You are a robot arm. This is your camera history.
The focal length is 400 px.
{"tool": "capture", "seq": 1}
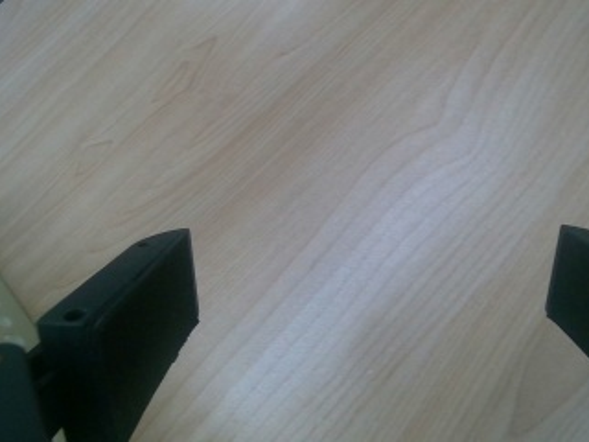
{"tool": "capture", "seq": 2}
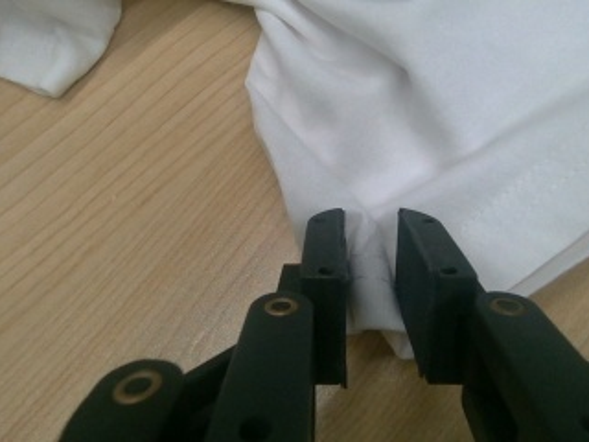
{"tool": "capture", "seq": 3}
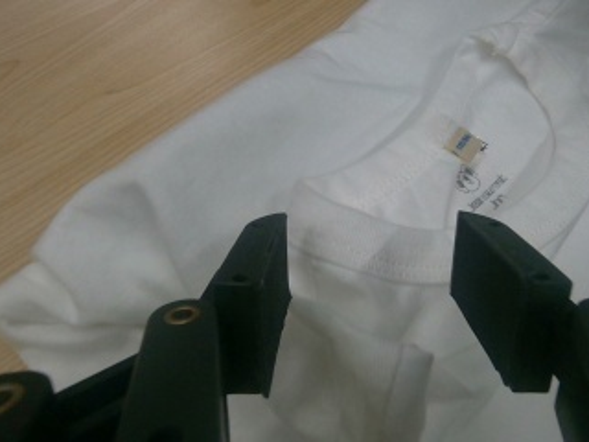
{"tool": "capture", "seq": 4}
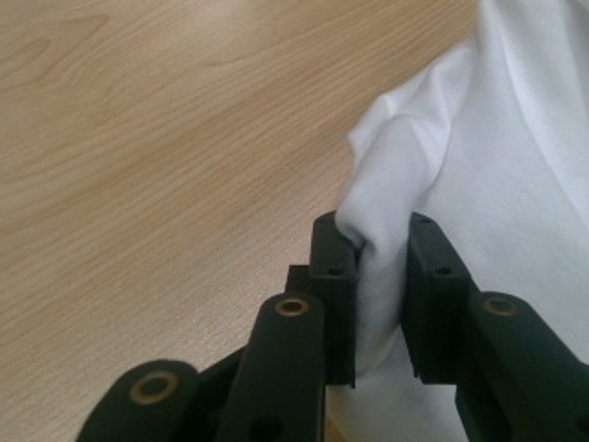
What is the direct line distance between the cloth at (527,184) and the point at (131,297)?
0.140 meters.
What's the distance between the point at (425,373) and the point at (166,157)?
0.115 meters.
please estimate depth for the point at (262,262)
0.133 meters.
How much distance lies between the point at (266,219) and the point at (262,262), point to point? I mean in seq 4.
0.015 meters.
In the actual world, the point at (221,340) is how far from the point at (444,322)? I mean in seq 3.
0.067 meters.
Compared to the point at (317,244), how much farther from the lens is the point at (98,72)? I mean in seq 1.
0.080 meters.
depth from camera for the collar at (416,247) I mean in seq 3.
0.125 meters.
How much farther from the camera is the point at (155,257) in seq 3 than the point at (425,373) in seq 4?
0.048 meters.
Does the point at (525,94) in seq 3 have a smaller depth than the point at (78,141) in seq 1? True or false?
True.
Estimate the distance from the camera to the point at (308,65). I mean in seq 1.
0.252 meters.
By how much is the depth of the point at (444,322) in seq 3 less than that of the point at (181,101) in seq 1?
0.160 meters.
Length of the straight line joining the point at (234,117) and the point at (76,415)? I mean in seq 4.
0.110 meters.
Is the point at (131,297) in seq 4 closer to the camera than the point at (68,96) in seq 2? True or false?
True.
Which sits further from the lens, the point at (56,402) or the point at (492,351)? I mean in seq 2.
The point at (56,402).
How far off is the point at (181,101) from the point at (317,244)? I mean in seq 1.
0.136 meters.
